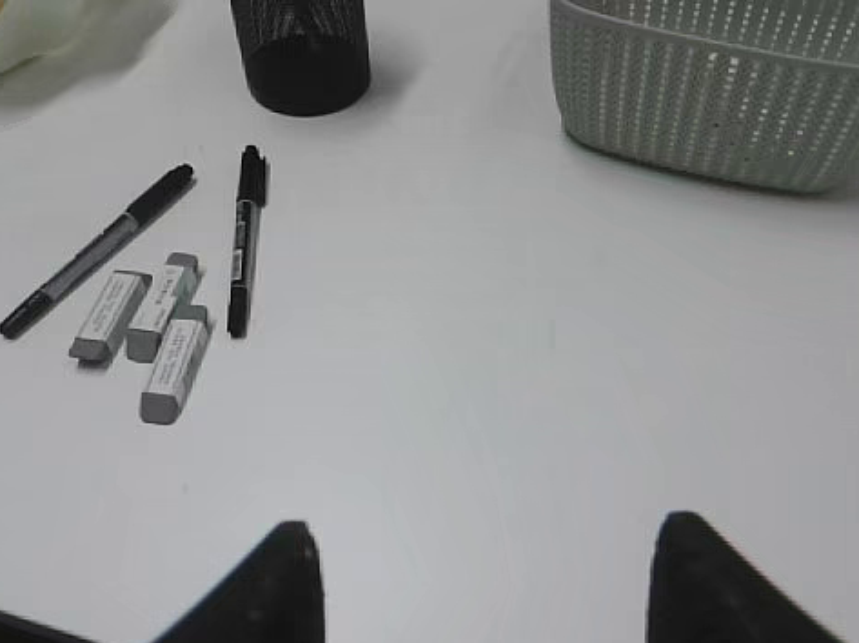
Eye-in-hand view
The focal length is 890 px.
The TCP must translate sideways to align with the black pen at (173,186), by 16.7 cm to the left.
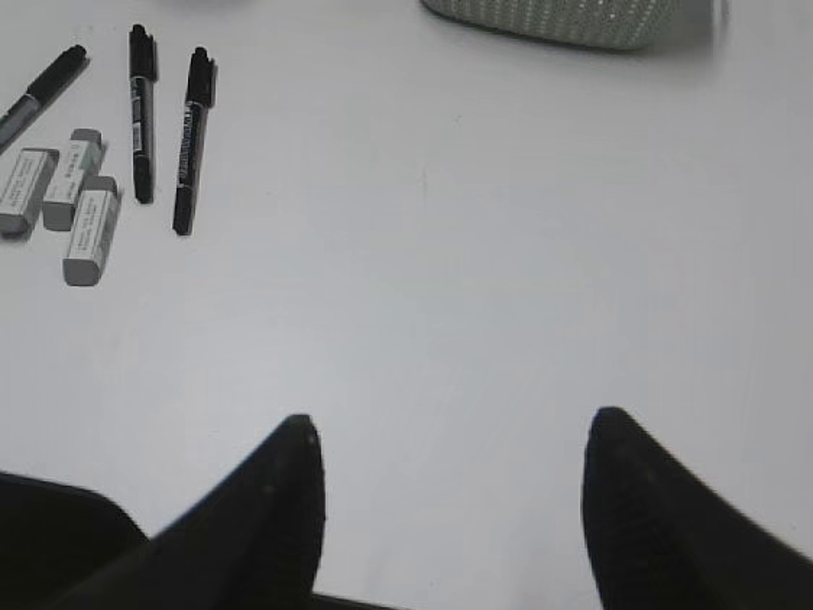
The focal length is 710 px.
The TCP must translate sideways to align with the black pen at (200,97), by 14.9 cm to the left.
